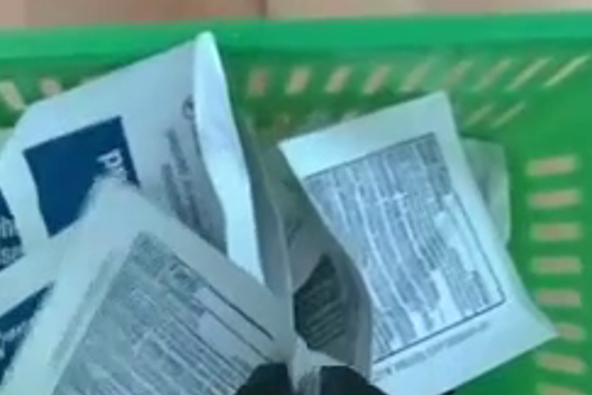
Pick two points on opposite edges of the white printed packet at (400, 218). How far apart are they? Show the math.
Physical size ≈ 4.8 cm
Endpoints: (355, 120), (473, 376)
Size in the image = √((473 − 355)² + (376 − 120)²) = 282 px
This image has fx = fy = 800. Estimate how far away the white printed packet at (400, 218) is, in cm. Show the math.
Depth = focal length × physical size ÷ size in the image = 800 × 4.8 ÷ 282 = 13.6 cm
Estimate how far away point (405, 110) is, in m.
0.138
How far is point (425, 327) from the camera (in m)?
0.132
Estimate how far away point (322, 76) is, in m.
0.132
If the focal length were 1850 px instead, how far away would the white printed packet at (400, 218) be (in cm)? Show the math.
Depth = focal length × physical size ÷ size in the image = 1850 × 4.8 ÷ 282 = 31.5 cm
